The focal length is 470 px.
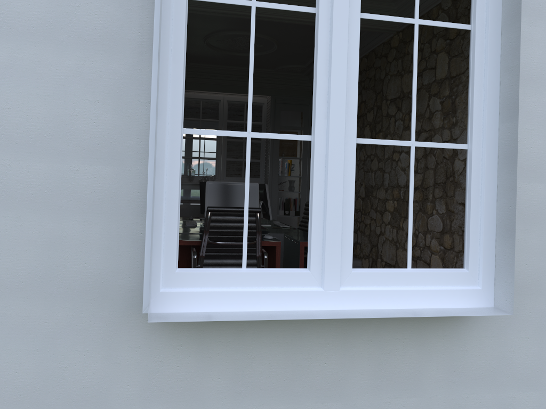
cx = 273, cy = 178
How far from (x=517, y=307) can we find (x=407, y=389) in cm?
68

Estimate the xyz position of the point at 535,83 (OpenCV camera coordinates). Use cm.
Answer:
(129, -47, 233)

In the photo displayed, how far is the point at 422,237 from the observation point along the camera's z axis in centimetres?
411

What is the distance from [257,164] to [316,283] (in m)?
6.06

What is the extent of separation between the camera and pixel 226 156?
789 cm

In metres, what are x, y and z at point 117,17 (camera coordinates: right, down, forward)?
(-0.64, -0.67, 1.95)

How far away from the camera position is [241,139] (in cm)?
791

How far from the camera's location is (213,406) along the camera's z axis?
2.01m

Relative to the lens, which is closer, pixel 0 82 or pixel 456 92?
pixel 0 82

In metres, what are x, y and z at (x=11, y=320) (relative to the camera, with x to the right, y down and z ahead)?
(-1.03, 0.56, 1.87)

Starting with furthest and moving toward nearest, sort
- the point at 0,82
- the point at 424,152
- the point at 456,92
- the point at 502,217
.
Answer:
the point at 424,152, the point at 456,92, the point at 502,217, the point at 0,82

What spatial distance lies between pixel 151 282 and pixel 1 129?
846mm

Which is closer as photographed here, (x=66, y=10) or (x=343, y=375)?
(x=66, y=10)

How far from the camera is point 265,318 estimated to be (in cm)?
181

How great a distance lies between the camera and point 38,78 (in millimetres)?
1892

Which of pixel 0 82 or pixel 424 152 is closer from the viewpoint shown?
pixel 0 82

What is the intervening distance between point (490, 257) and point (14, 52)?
7.20 ft

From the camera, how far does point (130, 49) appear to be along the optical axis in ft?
6.43

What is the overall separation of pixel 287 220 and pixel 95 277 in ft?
24.6

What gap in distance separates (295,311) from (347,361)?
0.42 m

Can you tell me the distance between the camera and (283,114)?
1007 centimetres

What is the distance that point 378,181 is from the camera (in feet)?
16.6

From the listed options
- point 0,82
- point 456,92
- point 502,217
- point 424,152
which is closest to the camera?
point 0,82
